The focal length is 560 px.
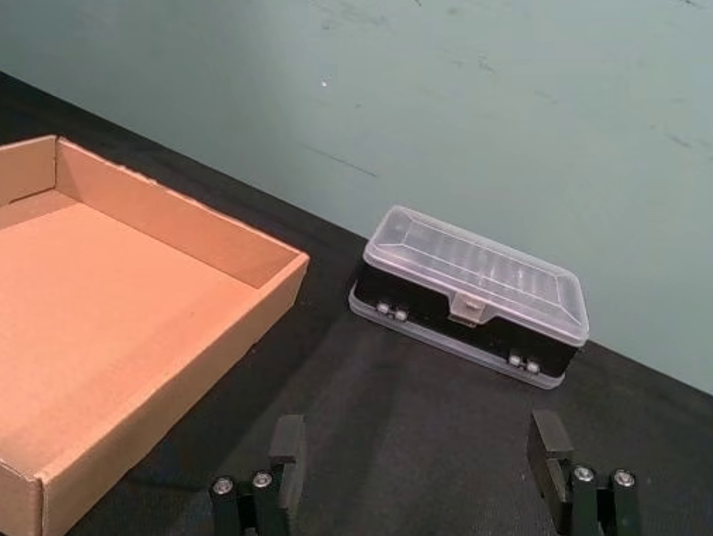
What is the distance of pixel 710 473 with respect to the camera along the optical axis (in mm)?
357

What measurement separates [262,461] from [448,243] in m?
0.210

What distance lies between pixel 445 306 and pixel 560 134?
1.226 feet

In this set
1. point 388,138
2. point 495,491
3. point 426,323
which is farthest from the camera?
point 388,138

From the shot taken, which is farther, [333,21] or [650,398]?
[333,21]

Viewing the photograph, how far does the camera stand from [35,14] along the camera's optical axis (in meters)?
0.847

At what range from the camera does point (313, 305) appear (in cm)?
37.8

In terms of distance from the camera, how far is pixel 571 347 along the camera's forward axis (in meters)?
0.358

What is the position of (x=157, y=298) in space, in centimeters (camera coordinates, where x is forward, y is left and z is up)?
(33.3, 11.8, -1.8)

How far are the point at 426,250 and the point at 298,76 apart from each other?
440mm

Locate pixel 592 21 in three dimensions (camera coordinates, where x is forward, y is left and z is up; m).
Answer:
(0.577, -0.255, 0.266)

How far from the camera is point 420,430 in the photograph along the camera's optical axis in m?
0.310

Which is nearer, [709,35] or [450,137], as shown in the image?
[709,35]

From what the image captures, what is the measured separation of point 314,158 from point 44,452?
1.925 ft

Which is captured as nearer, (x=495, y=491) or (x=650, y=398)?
(x=495, y=491)

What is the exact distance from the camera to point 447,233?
415 mm

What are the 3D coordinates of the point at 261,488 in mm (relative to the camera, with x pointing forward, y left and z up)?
(136, 23, -53)

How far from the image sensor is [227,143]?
81.1 centimetres

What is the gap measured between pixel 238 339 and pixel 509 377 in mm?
188

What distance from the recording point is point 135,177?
0.370 meters

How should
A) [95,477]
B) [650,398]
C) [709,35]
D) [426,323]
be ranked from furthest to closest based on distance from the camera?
1. [709,35]
2. [650,398]
3. [426,323]
4. [95,477]

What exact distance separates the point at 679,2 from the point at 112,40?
74.7 centimetres

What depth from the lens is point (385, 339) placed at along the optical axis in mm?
370
